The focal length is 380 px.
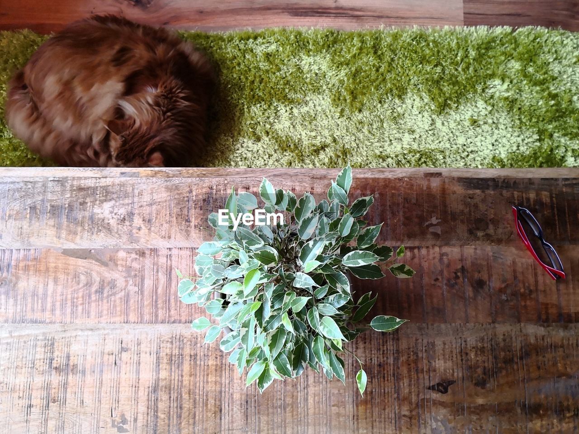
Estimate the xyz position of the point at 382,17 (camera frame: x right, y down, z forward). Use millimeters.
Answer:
(365, -783, 1486)

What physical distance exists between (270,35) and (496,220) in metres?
1.02

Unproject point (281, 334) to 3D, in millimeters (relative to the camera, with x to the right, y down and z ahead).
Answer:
(-12, 181, 583)

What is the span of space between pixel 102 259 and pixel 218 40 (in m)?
0.93

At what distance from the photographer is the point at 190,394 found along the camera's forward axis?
0.85m

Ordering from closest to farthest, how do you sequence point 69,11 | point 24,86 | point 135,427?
1. point 135,427
2. point 24,86
3. point 69,11

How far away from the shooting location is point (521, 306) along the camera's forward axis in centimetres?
88

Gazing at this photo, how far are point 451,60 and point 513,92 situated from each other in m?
0.25

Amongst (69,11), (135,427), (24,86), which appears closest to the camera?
(135,427)

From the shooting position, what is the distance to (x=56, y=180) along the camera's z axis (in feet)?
3.07

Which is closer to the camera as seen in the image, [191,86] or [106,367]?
[106,367]

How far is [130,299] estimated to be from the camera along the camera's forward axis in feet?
2.91

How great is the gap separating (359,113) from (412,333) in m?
0.80

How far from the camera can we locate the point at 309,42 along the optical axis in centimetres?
139

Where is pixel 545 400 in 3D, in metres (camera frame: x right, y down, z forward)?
(0.57, 0.41, 0.85)

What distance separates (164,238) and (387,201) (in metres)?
0.55

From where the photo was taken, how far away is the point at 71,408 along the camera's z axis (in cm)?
85

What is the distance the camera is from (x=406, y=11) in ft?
4.88

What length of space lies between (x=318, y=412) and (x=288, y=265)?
396mm

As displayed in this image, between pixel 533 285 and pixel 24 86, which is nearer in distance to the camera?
pixel 533 285

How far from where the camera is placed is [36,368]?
86cm

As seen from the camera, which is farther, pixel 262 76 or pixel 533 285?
pixel 262 76

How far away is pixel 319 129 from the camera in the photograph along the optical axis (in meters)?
1.35
